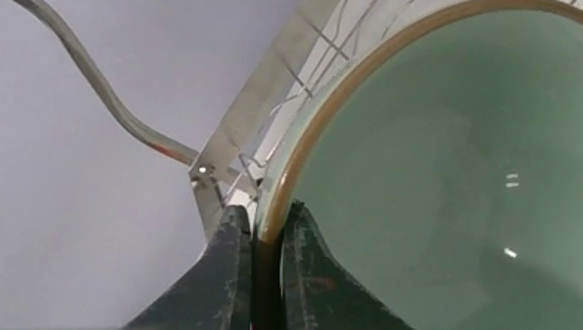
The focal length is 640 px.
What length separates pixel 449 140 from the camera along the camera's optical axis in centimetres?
16.9

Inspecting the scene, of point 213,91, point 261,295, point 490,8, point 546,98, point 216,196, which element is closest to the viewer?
point 261,295

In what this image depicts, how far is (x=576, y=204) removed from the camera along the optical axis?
0.179m

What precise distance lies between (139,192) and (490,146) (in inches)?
20.62

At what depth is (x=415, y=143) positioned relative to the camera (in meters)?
0.165

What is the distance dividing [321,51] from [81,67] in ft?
0.640

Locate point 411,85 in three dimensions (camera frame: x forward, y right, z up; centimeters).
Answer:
(15.5, 2.9, 1.9)

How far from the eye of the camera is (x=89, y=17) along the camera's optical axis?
584 millimetres

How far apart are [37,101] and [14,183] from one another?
0.271ft

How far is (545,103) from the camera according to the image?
165 millimetres

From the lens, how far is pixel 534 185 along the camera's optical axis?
0.179 metres

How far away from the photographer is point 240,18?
0.635 meters

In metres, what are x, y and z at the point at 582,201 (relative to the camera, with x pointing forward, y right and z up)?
(0.178, 0.080, -0.010)

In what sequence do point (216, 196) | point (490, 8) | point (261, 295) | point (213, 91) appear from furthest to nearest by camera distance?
1. point (213, 91)
2. point (216, 196)
3. point (490, 8)
4. point (261, 295)

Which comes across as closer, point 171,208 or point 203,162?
point 203,162

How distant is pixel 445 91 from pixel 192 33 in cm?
49.6

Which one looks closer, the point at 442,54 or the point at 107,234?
the point at 442,54

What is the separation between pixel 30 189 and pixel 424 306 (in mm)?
518

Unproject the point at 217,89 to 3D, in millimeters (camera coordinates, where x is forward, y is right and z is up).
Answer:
(650, -75, 77)

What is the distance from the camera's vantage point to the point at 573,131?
6.67 inches

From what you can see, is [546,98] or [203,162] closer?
[546,98]

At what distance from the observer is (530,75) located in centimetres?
15.8

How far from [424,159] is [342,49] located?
382 millimetres
